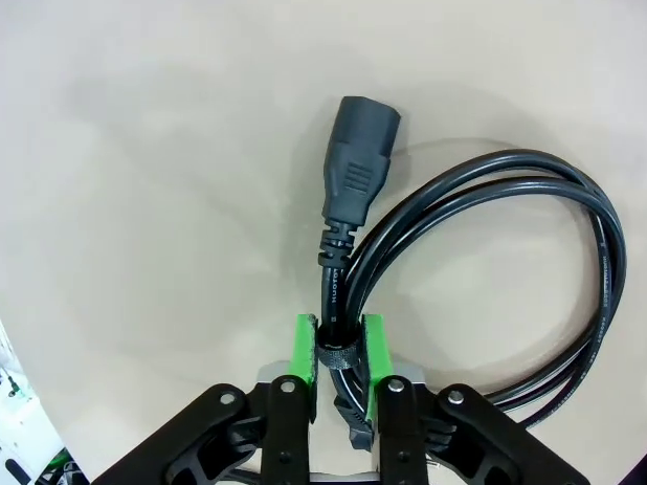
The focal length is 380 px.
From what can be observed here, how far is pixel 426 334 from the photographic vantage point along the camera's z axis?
0.573 ft

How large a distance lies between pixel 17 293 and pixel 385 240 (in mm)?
285

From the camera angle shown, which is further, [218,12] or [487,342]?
[487,342]

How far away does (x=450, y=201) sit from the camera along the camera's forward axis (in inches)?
5.02

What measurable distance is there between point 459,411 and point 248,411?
5.8cm

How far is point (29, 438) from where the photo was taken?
0.453 m

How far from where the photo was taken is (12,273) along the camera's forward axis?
0.714 ft

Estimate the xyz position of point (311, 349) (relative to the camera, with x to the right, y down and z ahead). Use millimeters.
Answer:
(-4, 35, 119)

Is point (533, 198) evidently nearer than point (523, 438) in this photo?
No

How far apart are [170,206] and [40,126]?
0.100m

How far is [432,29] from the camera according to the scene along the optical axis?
0.120 m

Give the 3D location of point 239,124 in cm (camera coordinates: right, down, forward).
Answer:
(-3.5, -4.9, 14.7)

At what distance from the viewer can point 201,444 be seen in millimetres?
83

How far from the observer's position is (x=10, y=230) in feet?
0.655

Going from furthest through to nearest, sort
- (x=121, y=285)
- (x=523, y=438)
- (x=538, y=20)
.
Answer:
(x=121, y=285) → (x=538, y=20) → (x=523, y=438)

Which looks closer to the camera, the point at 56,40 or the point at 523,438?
the point at 523,438

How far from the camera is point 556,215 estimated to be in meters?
0.140

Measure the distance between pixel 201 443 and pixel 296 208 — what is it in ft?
0.334

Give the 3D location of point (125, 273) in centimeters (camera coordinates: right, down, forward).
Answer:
(-11.2, 1.7, 19.2)

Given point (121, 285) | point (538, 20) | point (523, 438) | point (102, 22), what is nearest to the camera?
point (523, 438)

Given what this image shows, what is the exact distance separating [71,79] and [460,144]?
0.614 feet

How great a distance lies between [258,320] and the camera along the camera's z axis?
188 millimetres

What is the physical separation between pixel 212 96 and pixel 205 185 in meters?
0.040
